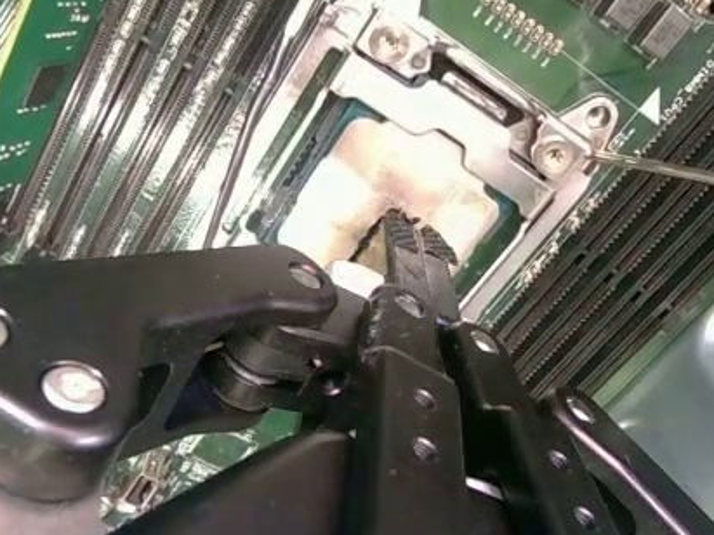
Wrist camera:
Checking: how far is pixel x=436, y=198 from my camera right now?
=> 0.164 meters
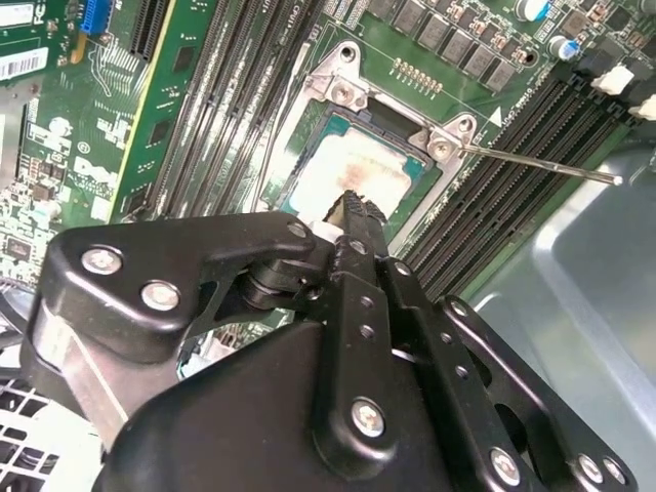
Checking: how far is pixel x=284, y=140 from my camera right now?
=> 0.171 meters
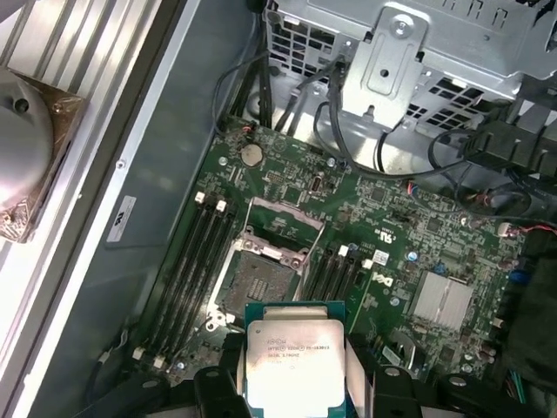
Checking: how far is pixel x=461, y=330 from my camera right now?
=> 0.313 meters
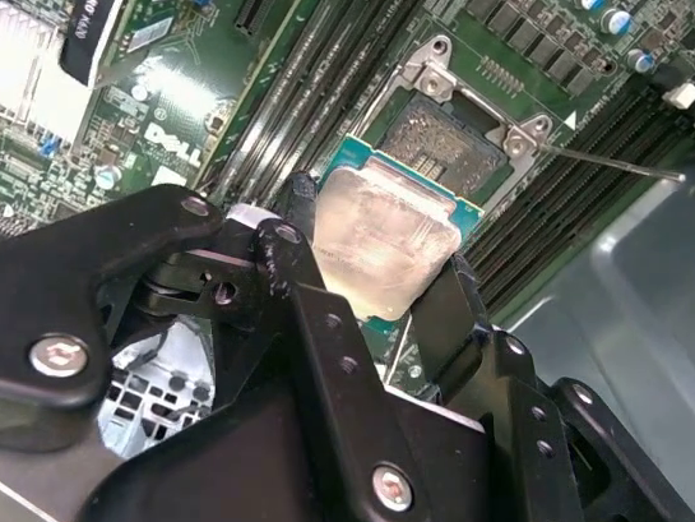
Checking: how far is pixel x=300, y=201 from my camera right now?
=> 0.132 meters
